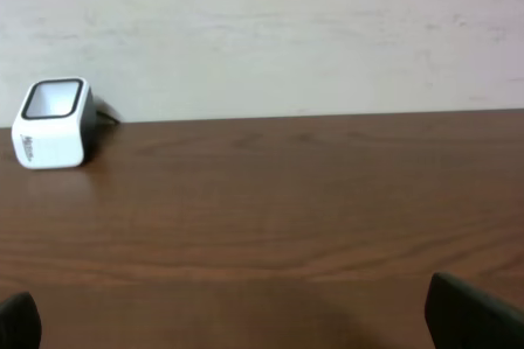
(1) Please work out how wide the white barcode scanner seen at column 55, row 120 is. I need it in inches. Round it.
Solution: 4
